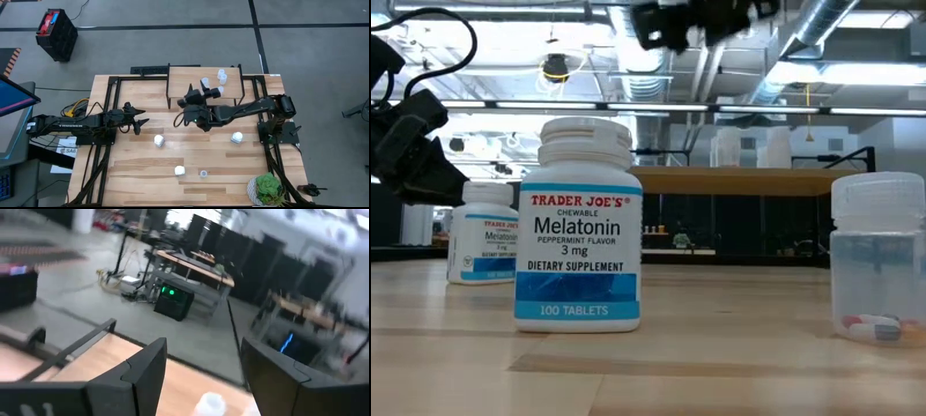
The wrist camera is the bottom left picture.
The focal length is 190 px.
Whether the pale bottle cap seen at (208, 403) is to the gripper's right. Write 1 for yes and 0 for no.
1
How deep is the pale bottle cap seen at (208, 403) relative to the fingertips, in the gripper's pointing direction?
11.0 centimetres.
